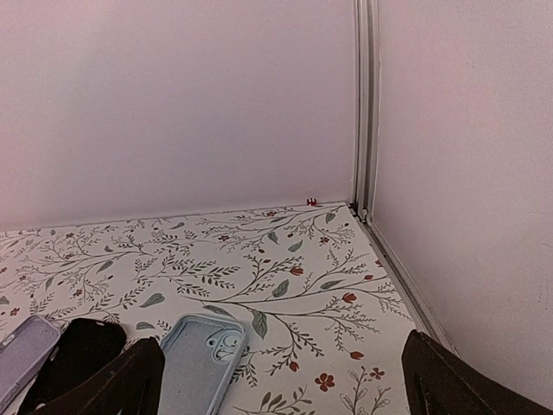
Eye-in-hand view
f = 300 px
1. Say whether the spot at pixel (478, 331) sits closer to the lens than the spot at pixel (376, 256) does. Write 1 for yes and 0 for no.
1
2. Which of the spot at pixel (132, 243) and the spot at pixel (429, 100) is the camera farther from?
spot at pixel (132, 243)
3. Find the distance between the spot at pixel (376, 256) and the spot at pixel (423, 277). [cm]
6.9
4. At what distance from the camera does the spot at pixel (423, 277) appear? [cm]
33.1
5. Please report the distance between the lens and the spot at pixel (182, 270). [cm]
35.7
6. What's the z-distance of the spot at pixel (117, 67) from the camera? [cm]
38.8
7. what is distance between the spot at pixel (117, 67) and the spot at pixel (182, 270)
[cm]
33.4
